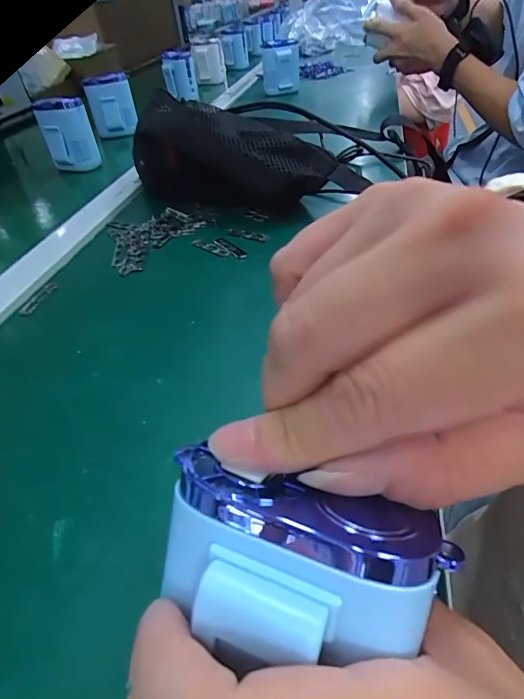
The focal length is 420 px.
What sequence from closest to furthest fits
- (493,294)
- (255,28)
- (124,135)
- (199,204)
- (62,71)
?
1. (493,294)
2. (199,204)
3. (124,135)
4. (62,71)
5. (255,28)

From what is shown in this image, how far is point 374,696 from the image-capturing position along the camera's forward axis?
0.077 m

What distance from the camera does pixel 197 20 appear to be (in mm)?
1911

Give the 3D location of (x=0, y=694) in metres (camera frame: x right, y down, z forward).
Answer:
(-0.348, 0.460, 0.561)

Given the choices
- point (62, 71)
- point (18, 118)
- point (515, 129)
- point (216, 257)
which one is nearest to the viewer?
point (216, 257)

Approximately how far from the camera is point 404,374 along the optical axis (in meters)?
0.089

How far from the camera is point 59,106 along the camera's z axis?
52.5cm

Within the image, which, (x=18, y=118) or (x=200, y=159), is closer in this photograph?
(x=200, y=159)

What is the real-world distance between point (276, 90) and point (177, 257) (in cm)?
60.1

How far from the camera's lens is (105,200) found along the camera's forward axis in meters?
0.467

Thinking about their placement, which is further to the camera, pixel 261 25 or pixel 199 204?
pixel 261 25

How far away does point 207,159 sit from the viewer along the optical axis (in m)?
0.390

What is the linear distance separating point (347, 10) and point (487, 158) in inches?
28.16

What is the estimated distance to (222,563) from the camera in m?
0.095

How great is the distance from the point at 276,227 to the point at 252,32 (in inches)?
39.94

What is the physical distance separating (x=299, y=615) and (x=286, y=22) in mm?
1577

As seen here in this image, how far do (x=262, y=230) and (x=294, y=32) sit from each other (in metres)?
1.159

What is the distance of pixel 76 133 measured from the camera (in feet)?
1.790

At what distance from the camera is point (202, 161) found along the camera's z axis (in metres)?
0.393

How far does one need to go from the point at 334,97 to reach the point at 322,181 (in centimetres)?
75.6

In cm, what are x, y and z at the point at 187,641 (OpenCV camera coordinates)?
(-1.6, 6.1, 8.7)

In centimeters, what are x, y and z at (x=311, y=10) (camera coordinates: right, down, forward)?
(13.3, -91.0, 112.8)

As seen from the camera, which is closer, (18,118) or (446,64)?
(446,64)
